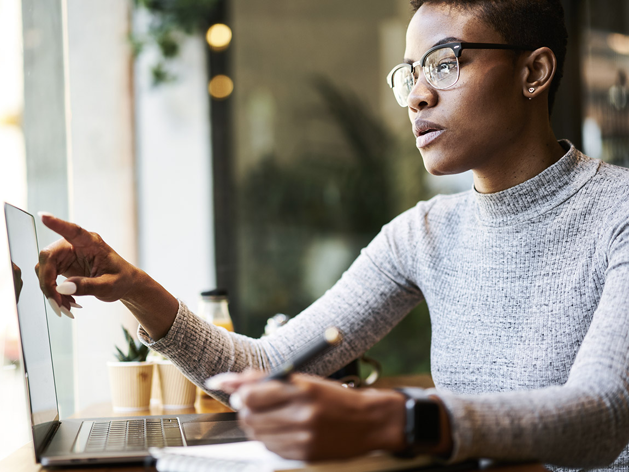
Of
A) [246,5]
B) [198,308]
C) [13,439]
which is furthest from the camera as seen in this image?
[246,5]

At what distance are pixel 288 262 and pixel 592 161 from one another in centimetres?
111

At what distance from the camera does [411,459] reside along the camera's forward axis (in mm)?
611

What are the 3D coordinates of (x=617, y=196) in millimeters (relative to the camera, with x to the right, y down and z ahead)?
(457, -59, 979)

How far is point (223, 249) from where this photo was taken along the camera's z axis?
1.95m

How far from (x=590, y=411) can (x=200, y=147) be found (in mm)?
1502

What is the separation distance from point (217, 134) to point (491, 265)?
1.12 meters

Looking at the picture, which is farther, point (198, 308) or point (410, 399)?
point (198, 308)

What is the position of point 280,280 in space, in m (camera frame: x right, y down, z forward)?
(-0.11, 0.14, 2.01)

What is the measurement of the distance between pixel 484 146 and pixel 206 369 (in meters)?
0.59

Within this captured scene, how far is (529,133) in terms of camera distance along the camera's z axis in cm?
110

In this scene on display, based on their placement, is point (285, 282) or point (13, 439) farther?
point (285, 282)

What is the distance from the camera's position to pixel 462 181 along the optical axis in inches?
86.1

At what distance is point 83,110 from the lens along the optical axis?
5.63ft

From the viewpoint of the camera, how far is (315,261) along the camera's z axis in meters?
2.05

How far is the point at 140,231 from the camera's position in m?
1.85

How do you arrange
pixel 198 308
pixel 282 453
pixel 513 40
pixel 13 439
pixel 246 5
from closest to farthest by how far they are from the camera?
pixel 282 453, pixel 513 40, pixel 13 439, pixel 198 308, pixel 246 5

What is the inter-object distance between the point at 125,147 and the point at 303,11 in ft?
2.42

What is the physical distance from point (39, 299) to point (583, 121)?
1.76 meters

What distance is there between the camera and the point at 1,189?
4.45ft

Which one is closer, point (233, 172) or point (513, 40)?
point (513, 40)

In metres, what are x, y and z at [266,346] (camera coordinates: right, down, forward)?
(-0.09, 0.20, 1.15)

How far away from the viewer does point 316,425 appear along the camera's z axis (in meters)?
0.54
